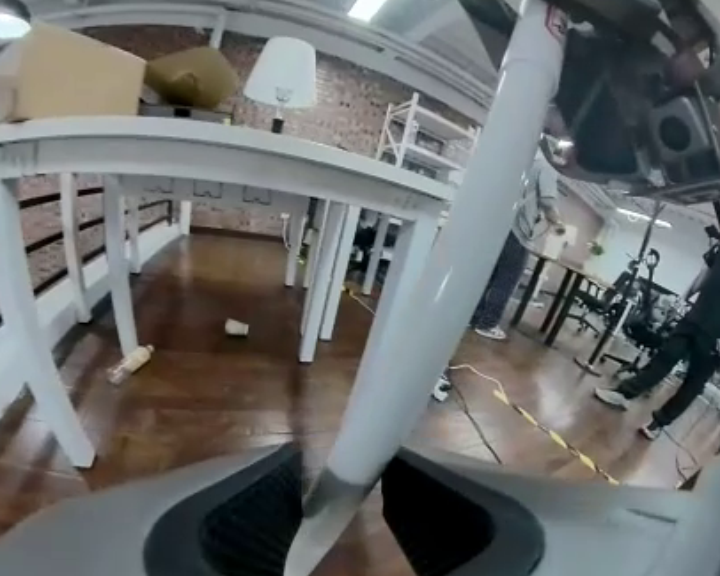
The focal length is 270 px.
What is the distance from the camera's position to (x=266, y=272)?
2.150 m

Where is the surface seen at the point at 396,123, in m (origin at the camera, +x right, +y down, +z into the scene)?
(0.494, -2.153, 3.253)

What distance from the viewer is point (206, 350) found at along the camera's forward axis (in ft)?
3.352

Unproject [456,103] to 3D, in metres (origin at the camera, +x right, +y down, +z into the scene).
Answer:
(1.416, -2.674, 3.443)

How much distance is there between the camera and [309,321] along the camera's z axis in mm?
1063

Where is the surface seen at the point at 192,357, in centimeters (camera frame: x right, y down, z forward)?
(-68.4, 27.5, 94.8)

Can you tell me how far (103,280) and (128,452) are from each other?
117.8 cm

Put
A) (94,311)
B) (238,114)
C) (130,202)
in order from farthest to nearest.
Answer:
(238,114) → (130,202) → (94,311)

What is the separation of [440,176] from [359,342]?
10.627ft

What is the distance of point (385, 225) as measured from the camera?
2.054 meters

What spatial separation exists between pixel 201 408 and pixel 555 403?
1.809 metres

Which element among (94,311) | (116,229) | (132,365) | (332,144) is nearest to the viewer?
(116,229)

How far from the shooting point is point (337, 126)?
3059 mm

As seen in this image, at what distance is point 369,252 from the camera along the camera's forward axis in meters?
2.600

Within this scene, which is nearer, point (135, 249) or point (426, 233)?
point (426, 233)

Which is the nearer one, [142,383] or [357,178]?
[357,178]

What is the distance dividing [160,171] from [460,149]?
429.4 cm

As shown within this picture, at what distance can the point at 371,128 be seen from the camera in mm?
3202

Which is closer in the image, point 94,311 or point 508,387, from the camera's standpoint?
point 94,311

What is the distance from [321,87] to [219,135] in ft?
11.002

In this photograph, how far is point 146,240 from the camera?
1.944 metres

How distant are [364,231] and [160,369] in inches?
73.72

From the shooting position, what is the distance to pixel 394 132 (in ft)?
10.781
